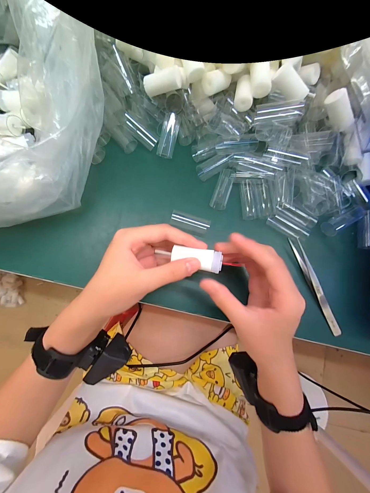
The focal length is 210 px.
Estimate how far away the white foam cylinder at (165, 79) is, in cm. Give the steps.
Opposite edges: (143, 87), (182, 75)
True size across the view ≈ 4.5 cm
Size in pixels = √((182 - 143)² + (87 - 75)²) = 41 px
Depth = focal length × true size / size in pixels = 210 × 4.5 / 41 = 23.0 cm
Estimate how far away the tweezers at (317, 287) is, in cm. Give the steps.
Opposite edges: (291, 239), (338, 336)
True size across the view ≈ 13.4 cm
Size in pixels = √((338 - 291)² + (336 - 239)²) = 108 px
Depth = focal length × true size / size in pixels = 210 × 13.4 / 108 = 26.1 cm
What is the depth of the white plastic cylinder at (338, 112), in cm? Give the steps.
Opposite edges: (334, 91), (345, 132)
True size across the view ≈ 4.8 cm
Size in pixels = √((345 - 334)² + (132 - 91)²) = 42 px
Depth = focal length × true size / size in pixels = 210 × 4.8 / 42 = 24.0 cm
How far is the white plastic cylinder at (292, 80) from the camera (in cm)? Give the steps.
Opposite edges: (276, 71), (304, 98)
True size across the view ≈ 4.3 cm
Size in pixels = √((304 - 276)² + (98 - 71)²) = 39 px
Depth = focal length × true size / size in pixels = 210 × 4.3 / 39 = 23.2 cm
